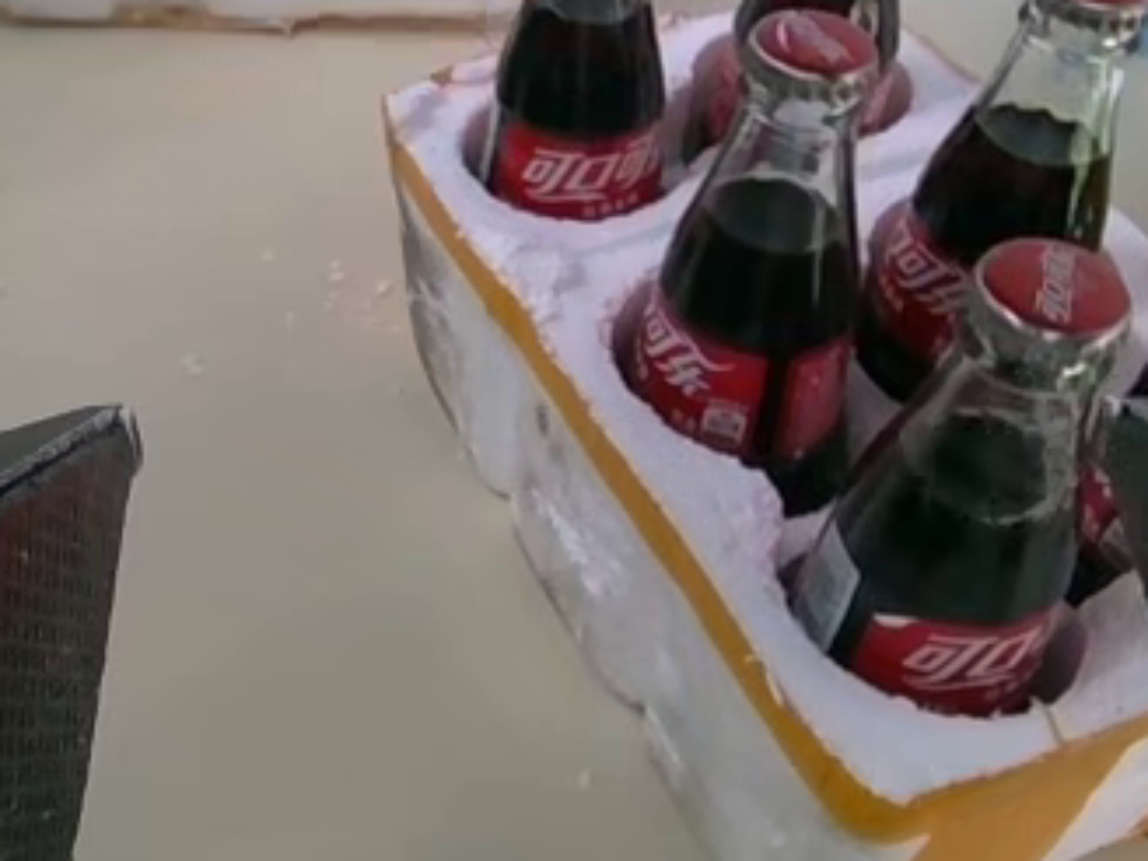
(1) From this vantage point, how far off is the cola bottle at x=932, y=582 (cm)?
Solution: Somewhere near 26.7 centimetres.
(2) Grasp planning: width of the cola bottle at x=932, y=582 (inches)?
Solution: 1.5 inches
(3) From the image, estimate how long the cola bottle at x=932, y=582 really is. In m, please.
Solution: Maybe 0.094 metres.
